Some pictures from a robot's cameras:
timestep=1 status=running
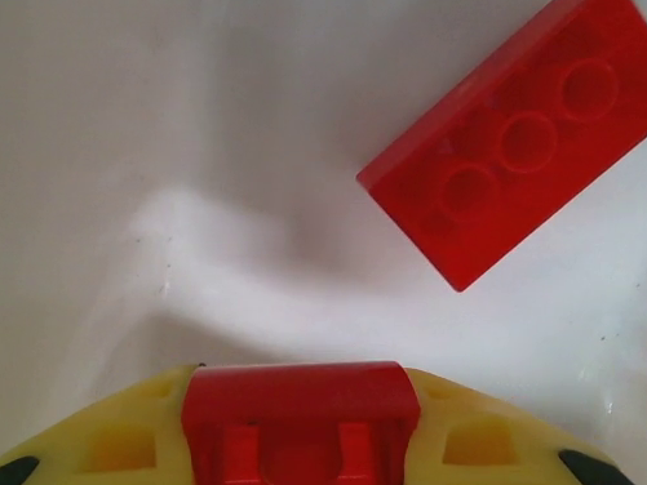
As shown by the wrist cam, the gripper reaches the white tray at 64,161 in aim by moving up.
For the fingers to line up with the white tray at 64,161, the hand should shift 6.0 cm to the left.
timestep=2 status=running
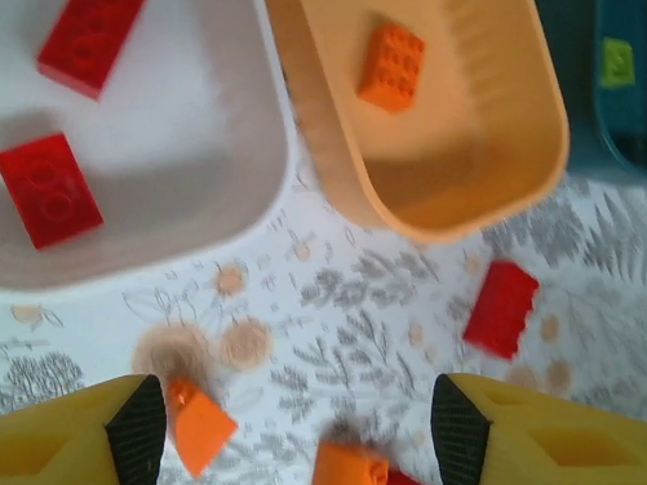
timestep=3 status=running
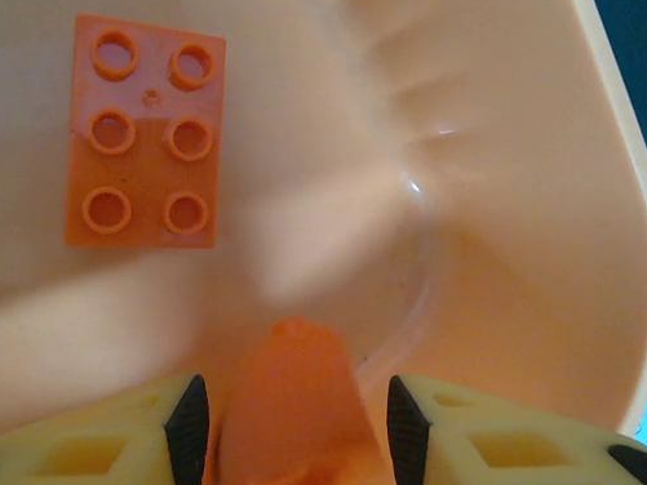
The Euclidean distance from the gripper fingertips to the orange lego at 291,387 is 1.0 cm.
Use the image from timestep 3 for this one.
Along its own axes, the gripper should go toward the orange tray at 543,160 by 5.3 cm to the right and 3.5 cm up.
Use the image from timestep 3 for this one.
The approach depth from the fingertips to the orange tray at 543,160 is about 3.4 cm.
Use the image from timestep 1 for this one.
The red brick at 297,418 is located 2.9 cm from the end effector's fingertips.
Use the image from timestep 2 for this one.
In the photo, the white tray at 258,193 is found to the left of the gripper.
